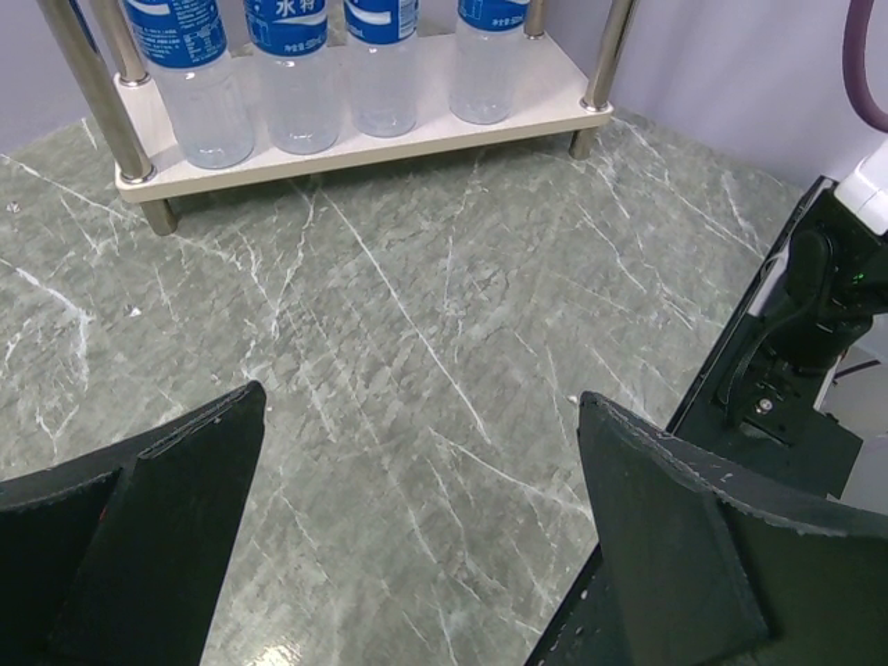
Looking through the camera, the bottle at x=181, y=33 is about 39.2 centimeters away.
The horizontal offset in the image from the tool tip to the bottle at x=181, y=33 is 18.9 centimeters to the left.
